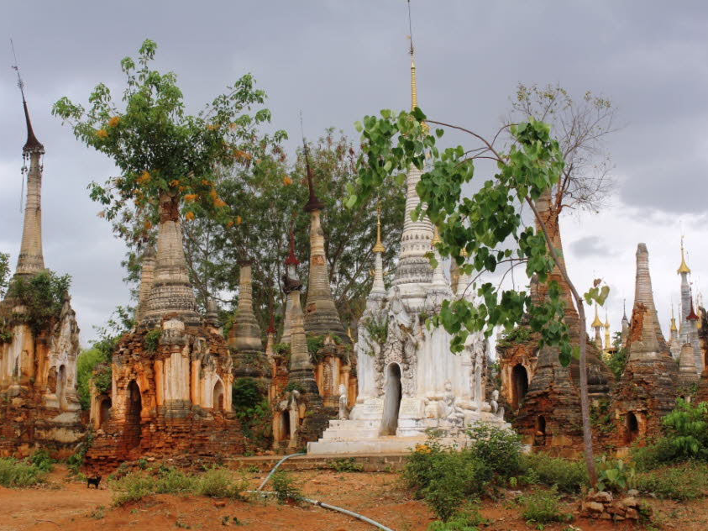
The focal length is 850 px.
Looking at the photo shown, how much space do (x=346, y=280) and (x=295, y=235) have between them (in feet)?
11.0

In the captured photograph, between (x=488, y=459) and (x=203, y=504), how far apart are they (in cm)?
470

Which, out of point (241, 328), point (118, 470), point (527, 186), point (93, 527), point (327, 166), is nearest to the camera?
point (527, 186)

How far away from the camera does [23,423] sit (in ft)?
72.6

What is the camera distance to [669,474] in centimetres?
1351

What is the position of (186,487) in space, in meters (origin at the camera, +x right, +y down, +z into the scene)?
(-2.48, 3.30, 12.53)

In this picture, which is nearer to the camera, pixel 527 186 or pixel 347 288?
pixel 527 186

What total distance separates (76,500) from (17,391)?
990 centimetres

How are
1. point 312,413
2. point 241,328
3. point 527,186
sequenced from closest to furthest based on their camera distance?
point 527,186, point 312,413, point 241,328

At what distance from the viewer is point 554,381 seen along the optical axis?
2174 cm

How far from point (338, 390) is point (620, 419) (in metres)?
8.73

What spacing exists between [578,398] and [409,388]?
493 cm

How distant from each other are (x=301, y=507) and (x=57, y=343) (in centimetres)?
1321

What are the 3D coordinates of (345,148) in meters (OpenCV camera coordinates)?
(-0.38, -5.35, 38.69)

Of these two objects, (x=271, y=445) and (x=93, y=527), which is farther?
(x=271, y=445)

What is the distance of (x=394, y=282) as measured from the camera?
20.6 metres

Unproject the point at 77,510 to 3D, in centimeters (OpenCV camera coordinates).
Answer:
(-403, 357, 1226)

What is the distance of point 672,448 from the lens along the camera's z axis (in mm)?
14980

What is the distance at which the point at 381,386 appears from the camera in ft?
65.2

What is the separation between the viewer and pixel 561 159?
367 inches

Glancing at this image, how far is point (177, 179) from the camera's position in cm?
2089

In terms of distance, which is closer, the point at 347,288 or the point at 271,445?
the point at 271,445

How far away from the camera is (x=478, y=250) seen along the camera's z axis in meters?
8.74
